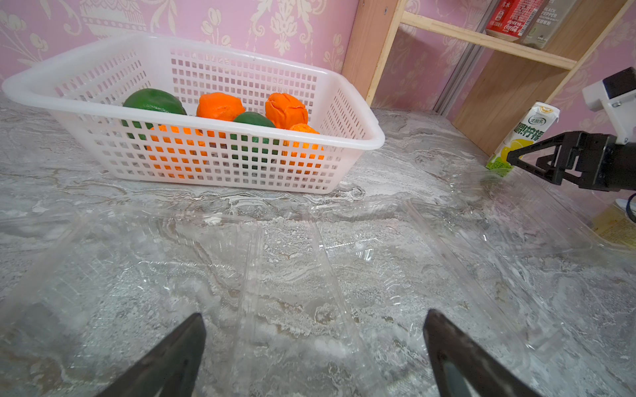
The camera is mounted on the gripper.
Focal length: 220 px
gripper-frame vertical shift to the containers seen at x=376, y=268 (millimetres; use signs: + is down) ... 100
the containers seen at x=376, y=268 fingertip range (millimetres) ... 180
